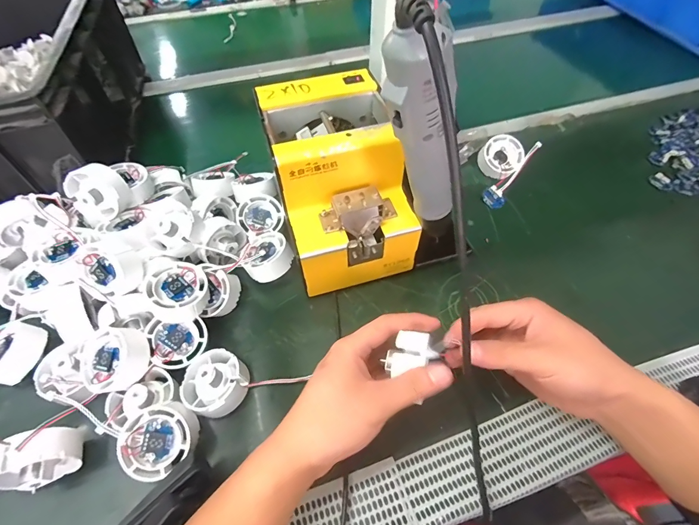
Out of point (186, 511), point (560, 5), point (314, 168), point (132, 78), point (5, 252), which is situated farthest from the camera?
point (560, 5)

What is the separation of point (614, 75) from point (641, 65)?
56mm

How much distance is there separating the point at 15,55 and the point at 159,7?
446 millimetres

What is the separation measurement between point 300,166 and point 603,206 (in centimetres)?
40.1

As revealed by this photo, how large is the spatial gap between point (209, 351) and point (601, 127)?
634mm

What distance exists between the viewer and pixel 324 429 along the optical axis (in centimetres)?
22.2

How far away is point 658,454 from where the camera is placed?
258 millimetres

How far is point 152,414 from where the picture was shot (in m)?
0.282

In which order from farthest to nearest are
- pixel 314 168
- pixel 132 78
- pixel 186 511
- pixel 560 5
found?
pixel 560 5 → pixel 132 78 → pixel 314 168 → pixel 186 511

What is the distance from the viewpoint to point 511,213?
46.0 centimetres

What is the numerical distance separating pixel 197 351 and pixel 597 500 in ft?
1.761

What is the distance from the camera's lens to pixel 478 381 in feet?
1.066

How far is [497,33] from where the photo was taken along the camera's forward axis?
0.815m

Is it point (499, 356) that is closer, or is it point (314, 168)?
point (499, 356)

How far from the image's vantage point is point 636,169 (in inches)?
20.13

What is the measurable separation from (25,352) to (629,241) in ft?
2.162

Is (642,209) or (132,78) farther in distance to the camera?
(132,78)

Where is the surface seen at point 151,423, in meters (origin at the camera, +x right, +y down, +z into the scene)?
(-0.158, 0.128, 0.282)

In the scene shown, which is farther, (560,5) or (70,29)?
(560,5)

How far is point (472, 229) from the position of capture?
0.445 metres

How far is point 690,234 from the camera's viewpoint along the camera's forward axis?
0.444m

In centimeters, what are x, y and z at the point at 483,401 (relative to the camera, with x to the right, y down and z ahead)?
(12.0, 12.5, 31.7)

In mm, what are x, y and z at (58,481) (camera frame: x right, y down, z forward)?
(-239, 180, 290)
